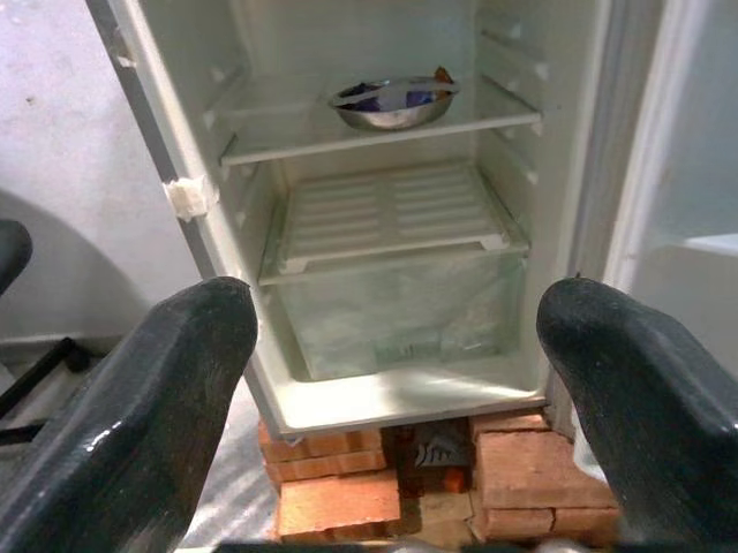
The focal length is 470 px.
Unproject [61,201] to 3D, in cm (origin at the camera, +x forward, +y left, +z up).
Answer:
(96.0, 64.5, 15.4)

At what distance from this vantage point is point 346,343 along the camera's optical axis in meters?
0.75

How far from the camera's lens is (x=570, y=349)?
0.09 metres

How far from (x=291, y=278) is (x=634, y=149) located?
1.445 feet

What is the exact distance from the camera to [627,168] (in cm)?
37.7

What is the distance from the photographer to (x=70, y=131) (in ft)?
2.89

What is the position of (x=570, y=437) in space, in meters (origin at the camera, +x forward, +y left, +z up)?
(0.704, -0.302, -0.248)

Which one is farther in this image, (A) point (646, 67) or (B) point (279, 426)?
(B) point (279, 426)

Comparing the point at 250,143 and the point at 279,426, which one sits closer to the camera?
the point at 250,143

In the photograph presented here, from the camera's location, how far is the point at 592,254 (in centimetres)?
49.9

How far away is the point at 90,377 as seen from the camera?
6.4cm

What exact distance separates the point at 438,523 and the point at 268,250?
0.56 m

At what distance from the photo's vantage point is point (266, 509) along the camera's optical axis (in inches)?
34.29

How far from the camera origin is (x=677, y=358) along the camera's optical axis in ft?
0.21

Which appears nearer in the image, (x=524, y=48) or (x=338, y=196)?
(x=524, y=48)

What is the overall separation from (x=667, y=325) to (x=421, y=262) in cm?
57.6

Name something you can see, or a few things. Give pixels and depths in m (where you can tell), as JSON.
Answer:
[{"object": "round shiny metal bowl", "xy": [393, 101], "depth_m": 0.555}, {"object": "clear plastic crisper drawer", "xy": [398, 311]}, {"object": "white slatted cover", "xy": [393, 213], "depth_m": 0.710}]

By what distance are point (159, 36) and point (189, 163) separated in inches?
4.59
